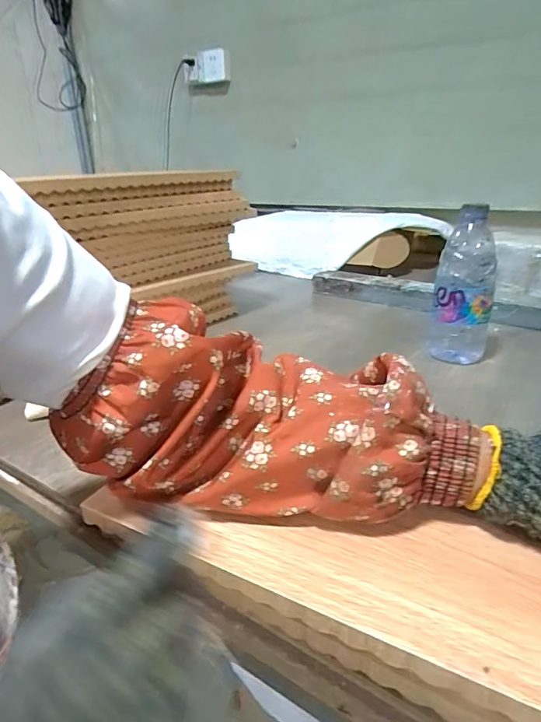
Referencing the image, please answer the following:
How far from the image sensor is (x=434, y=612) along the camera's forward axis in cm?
20.4

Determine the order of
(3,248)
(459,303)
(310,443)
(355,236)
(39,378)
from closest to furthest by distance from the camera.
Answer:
(3,248) < (39,378) < (310,443) < (459,303) < (355,236)

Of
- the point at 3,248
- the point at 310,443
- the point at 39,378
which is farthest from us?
the point at 310,443

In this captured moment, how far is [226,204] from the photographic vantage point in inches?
27.64

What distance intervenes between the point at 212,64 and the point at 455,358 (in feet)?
3.84

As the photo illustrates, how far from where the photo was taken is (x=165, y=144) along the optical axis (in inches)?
63.76

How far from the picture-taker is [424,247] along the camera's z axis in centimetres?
119.0

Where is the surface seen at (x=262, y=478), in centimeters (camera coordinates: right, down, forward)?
(-0.4, 6.3, 24.4)

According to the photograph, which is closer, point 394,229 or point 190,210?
point 190,210

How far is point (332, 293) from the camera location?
2.883ft

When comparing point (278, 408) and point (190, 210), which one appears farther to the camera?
point (190, 210)

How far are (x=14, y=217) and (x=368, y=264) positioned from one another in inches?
33.07

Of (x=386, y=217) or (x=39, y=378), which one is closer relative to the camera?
(x=39, y=378)

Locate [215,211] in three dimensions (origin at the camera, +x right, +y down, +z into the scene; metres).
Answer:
(-0.083, -0.227, 0.689)

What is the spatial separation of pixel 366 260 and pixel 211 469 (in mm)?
782

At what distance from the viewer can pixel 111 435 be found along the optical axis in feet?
0.78

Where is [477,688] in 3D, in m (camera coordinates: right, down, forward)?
(0.081, 0.128, 0.178)

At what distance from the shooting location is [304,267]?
1026 millimetres

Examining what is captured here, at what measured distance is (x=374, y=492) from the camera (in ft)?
0.77

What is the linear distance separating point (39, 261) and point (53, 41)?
184.4 centimetres

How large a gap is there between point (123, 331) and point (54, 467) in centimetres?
23.6

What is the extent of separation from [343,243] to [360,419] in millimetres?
787

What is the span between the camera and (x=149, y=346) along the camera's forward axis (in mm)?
228
